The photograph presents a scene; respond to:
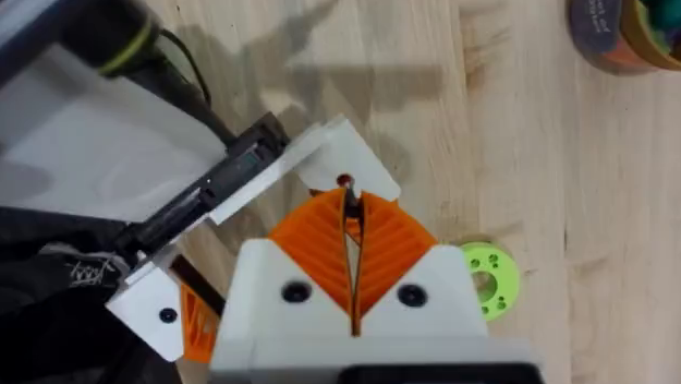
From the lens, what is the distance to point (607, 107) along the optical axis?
0.389 meters

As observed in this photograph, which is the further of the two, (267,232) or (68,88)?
(267,232)

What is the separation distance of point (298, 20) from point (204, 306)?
0.840 ft

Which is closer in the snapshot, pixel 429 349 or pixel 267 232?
pixel 429 349

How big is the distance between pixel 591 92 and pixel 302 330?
1.285 feet

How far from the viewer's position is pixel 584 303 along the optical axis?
44.9cm

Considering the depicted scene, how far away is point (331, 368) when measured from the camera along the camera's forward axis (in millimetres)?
104

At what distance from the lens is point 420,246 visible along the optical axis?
6.48 inches

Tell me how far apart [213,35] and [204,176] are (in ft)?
0.722

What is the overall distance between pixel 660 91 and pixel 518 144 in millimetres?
146

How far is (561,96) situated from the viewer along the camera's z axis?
38.4 cm

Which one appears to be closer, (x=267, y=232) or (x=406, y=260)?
(x=406, y=260)

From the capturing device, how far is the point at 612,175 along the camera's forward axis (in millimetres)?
408

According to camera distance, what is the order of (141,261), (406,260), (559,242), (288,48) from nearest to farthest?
(406,260)
(141,261)
(288,48)
(559,242)

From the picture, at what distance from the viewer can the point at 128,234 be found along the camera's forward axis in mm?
196

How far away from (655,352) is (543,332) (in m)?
0.144

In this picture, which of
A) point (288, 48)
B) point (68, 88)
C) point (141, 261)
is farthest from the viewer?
point (288, 48)

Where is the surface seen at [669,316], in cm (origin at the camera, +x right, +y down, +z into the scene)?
(37.9, 14.4, 45.8)

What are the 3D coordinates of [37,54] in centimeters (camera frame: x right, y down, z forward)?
(-6.2, -2.8, 8.1)

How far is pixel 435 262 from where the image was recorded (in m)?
0.151

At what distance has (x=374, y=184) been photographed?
21.8cm

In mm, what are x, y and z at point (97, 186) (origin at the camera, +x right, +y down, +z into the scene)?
(-90, -2, 148)

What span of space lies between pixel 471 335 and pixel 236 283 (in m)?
0.078
